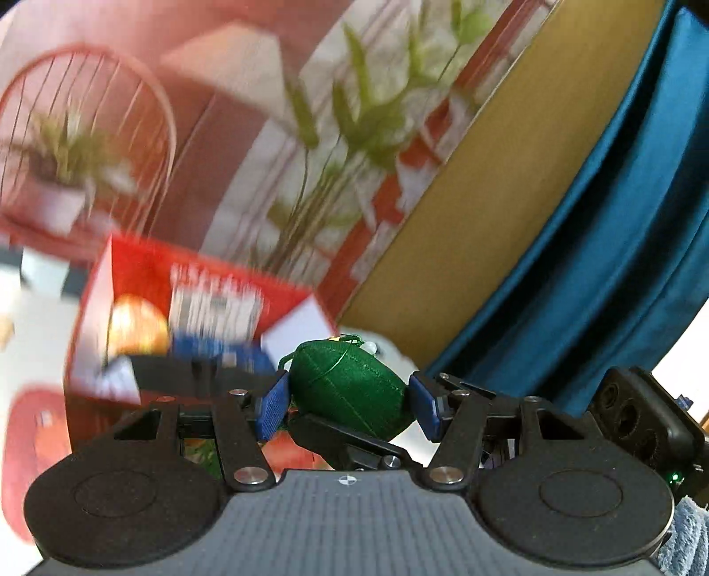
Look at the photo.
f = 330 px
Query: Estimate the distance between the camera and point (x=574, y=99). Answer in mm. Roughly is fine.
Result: 577 mm.
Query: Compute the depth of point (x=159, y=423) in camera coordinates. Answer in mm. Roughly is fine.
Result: 71 mm.
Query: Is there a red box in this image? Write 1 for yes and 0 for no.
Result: 1
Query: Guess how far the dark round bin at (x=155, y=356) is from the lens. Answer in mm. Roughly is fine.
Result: Not in this picture.
